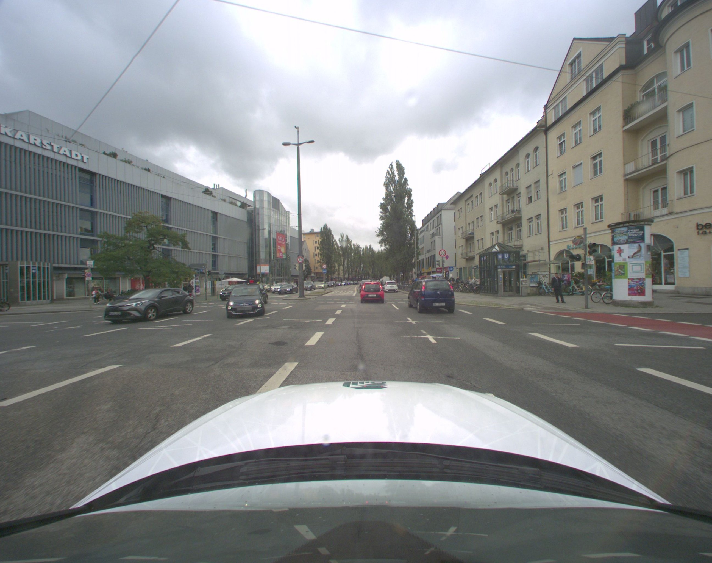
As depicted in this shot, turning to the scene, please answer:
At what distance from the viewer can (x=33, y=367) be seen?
5.26 m

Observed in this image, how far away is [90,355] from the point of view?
6103mm

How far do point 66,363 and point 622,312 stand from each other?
59.9 feet

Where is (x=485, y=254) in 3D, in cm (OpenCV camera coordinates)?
(1028, -209, 2193)

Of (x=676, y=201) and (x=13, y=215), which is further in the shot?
(x=13, y=215)

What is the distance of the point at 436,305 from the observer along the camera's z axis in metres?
11.7

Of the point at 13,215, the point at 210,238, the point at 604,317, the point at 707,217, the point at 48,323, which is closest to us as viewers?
the point at 604,317

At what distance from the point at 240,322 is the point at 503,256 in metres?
19.1

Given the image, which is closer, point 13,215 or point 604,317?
point 604,317

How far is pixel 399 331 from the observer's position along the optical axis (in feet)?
26.3

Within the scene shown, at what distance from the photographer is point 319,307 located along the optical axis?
15.4 meters

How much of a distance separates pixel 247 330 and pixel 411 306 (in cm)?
893

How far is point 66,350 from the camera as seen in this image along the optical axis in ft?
22.0

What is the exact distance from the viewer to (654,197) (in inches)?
785

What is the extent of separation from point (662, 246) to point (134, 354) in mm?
27648

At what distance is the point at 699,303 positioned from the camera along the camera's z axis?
43.1 ft

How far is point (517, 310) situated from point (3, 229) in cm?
5023

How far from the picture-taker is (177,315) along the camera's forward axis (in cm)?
1416

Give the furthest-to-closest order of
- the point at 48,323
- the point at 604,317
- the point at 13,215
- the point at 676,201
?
the point at 13,215 → the point at 676,201 → the point at 48,323 → the point at 604,317

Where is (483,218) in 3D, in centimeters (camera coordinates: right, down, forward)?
(2123, -1043, 4630)

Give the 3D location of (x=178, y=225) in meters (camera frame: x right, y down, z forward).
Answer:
(-34.29, -9.99, 49.99)

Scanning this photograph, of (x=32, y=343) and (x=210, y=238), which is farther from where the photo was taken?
(x=210, y=238)

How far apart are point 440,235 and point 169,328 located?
2591 inches
